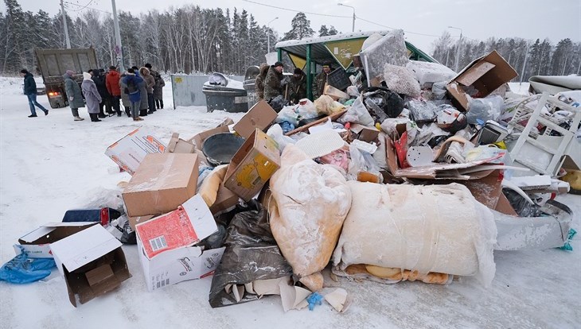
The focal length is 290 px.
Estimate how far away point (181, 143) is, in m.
3.20
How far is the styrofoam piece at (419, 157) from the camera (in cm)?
330.3
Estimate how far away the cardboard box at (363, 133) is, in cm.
357.4
